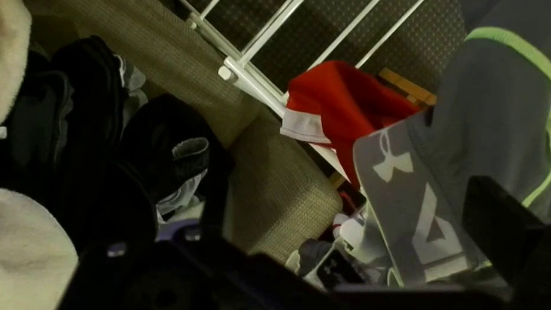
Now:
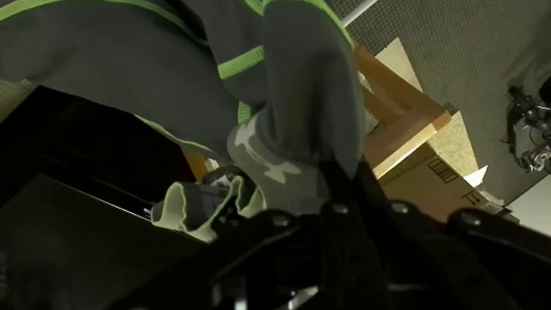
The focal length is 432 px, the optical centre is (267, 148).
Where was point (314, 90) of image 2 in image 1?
moved
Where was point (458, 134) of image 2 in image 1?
out of view
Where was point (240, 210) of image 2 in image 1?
moved
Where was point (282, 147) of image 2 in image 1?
moved
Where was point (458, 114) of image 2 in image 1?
out of view
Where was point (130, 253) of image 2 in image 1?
out of view
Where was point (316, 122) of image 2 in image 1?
moved
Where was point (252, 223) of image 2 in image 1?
on the gripper
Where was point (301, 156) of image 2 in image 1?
moved
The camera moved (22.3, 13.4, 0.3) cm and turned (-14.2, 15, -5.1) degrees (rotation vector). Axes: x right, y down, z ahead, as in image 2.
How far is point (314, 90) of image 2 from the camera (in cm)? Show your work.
Match in image 1: it moved, so can't triangulate
Estimated depth ≈ 16.1 cm
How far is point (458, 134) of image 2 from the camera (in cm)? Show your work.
Match in image 1: out of view, so can't triangulate
Estimated depth ≈ 119.2 cm
